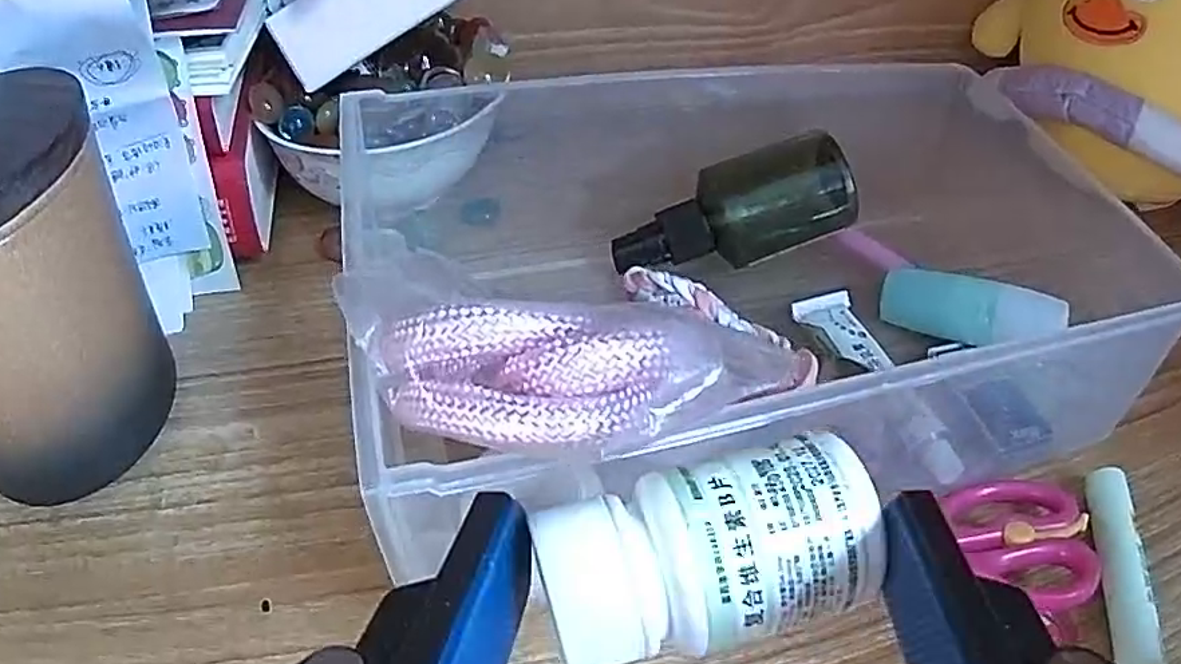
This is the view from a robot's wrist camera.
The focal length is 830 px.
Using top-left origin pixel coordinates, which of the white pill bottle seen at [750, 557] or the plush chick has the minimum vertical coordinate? the plush chick
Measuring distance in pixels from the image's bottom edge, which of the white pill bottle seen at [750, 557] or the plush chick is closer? the white pill bottle
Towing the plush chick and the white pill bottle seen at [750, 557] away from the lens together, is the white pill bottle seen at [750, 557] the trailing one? yes
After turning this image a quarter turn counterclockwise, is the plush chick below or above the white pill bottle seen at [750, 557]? above
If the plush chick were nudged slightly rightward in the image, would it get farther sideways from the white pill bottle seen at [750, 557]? yes
